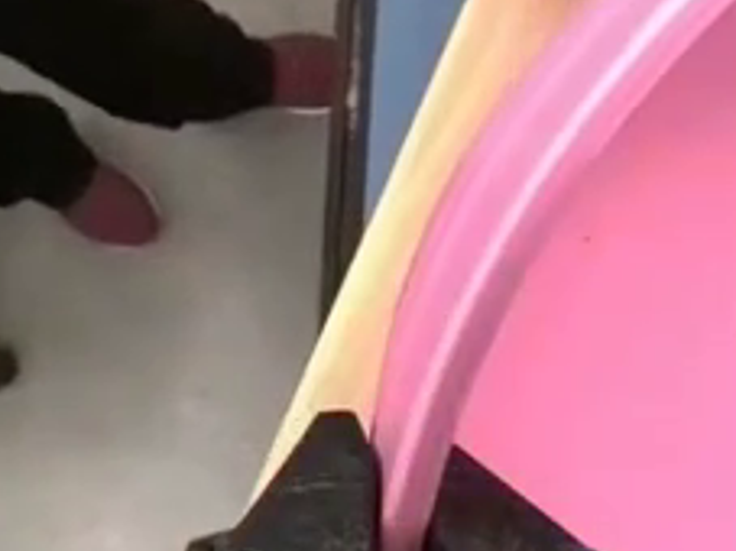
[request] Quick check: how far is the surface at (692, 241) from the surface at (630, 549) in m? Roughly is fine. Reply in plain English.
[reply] Around 0.04m, point to point.
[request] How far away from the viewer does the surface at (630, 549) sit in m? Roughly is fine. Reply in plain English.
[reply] Depth: 0.14m.
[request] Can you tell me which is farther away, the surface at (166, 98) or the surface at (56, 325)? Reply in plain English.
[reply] My answer is the surface at (56, 325).
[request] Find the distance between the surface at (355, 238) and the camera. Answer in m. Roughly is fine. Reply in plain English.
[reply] Looks like 0.48m.
